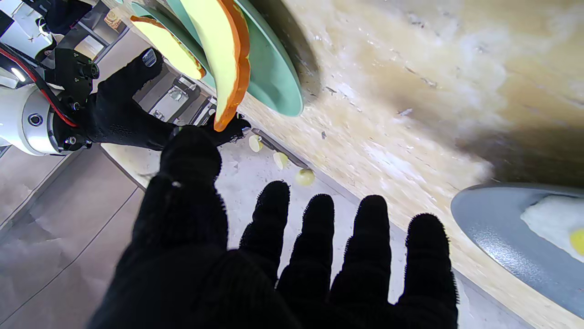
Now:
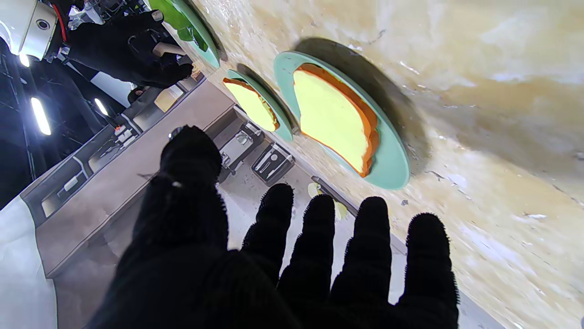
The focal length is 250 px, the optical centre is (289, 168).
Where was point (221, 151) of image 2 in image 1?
[153, 109]
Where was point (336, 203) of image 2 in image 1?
[279, 153]
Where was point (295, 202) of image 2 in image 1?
[236, 157]
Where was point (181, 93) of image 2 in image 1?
[101, 47]
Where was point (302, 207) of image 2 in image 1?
[245, 160]
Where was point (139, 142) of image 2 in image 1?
hidden
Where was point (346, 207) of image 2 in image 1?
[287, 156]
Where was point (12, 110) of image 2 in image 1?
out of view
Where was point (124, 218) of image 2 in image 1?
[51, 191]
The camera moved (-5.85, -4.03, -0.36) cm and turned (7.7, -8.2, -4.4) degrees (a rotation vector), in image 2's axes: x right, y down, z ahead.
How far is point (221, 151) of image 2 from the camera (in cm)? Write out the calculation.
In image 1: (153, 109)
Lens distortion: small
With the camera's turn undone = (153, 109) rotated by (-7.7, 8.2, 4.4) degrees = (202, 138)
Shift in x = 202 - 221 = -19 px
Pixels from centre = 202 - 289 = -87 px
Depth = (focal length · move right - pixels from centre · move ahead) / shift = (250 · (-5.85) - (-87) · (-0.36)) / (-19) = (-1462.5 - 31.32) / (-19) = -1493.82 / (-19) = 78.6 cm
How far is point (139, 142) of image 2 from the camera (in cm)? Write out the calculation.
In image 1: hidden, so can't triangulate
Depth by eye ≈ 90.3 cm
